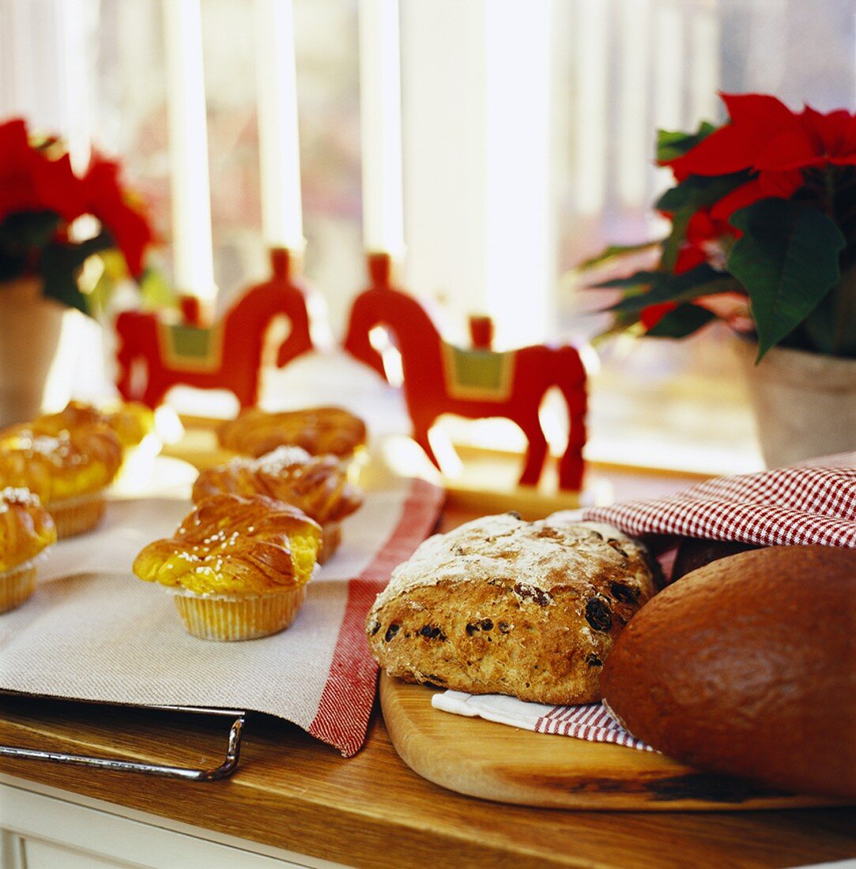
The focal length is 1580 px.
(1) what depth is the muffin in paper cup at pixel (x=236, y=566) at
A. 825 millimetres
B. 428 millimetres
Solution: A
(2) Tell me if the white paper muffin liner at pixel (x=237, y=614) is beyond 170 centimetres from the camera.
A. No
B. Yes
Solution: A
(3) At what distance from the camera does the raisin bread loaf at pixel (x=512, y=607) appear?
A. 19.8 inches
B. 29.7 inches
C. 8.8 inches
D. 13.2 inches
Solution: B
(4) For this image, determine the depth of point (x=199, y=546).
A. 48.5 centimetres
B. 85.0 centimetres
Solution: B
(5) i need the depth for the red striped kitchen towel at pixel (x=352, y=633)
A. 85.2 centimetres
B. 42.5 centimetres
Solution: A
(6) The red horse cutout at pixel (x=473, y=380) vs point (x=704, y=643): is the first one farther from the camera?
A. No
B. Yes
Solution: B
